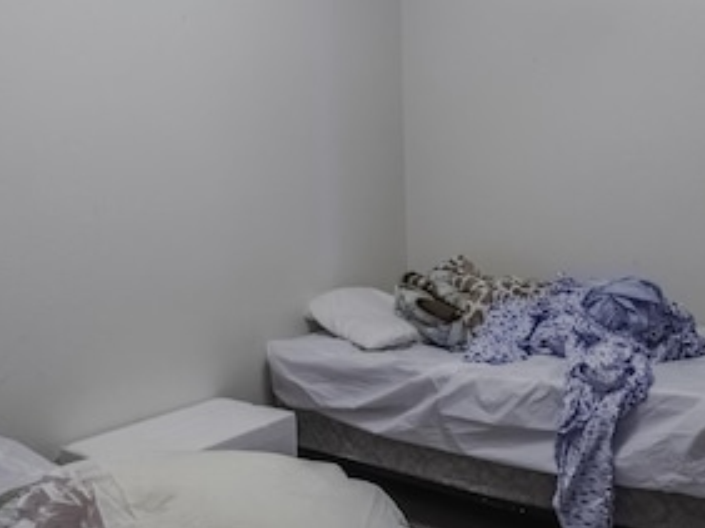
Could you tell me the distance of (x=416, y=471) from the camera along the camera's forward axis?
2.46 m

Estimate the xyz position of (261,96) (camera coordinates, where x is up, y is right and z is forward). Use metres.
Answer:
(0.71, -0.36, 2.77)

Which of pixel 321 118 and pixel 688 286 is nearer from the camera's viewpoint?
pixel 688 286

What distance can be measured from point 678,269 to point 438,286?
3.27 ft

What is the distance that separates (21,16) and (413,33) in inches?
73.1

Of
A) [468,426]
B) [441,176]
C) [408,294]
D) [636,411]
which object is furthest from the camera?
[441,176]

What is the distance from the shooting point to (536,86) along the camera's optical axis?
2.89m

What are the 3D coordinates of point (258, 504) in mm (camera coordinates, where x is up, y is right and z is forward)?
(-307, -111, 950)

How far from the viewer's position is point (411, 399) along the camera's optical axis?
237 cm

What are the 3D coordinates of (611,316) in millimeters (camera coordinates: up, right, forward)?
(-177, 913, 2225)

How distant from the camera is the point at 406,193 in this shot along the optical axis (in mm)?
3489

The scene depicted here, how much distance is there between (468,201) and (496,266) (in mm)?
353

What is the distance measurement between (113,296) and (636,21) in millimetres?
2277

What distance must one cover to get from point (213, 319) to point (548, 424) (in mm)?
1340

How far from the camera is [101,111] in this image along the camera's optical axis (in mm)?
2295

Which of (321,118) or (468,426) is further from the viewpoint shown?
(321,118)

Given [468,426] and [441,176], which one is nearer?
[468,426]

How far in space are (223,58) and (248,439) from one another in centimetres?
141

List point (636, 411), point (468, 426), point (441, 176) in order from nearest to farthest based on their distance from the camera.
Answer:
point (636, 411) < point (468, 426) < point (441, 176)

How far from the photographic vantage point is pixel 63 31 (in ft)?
7.15

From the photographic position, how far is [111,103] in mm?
2313

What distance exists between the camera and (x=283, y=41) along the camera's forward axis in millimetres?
2821

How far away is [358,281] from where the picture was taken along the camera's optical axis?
10.7ft
